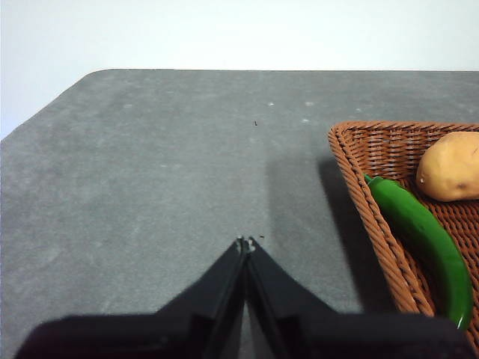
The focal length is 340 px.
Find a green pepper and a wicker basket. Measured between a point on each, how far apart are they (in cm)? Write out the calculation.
Green pepper: pixel (423, 242), depth ≈ 25.4 cm
Wicker basket: pixel (352, 160), depth ≈ 29.6 cm
Difference across the image ≈ 7.5 cm
Depth difference = 29.6 − 25.4 = 4.2 cm
Distance = √(difference across the image² + depth difference²) = √(7.5² + 4.2²) = 8.6 cm
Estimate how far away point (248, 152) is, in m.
0.44
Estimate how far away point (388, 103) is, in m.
0.58
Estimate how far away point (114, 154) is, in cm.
42.9
